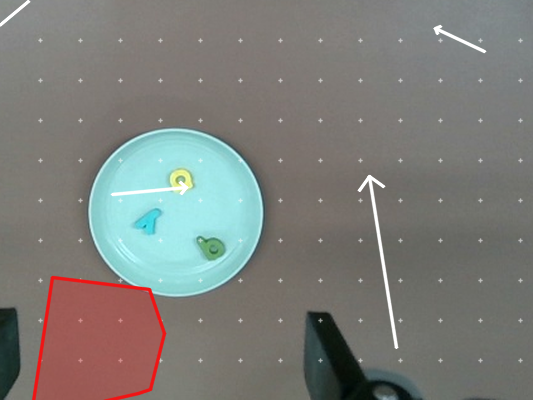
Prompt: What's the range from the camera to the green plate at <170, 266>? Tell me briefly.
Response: About 585mm.

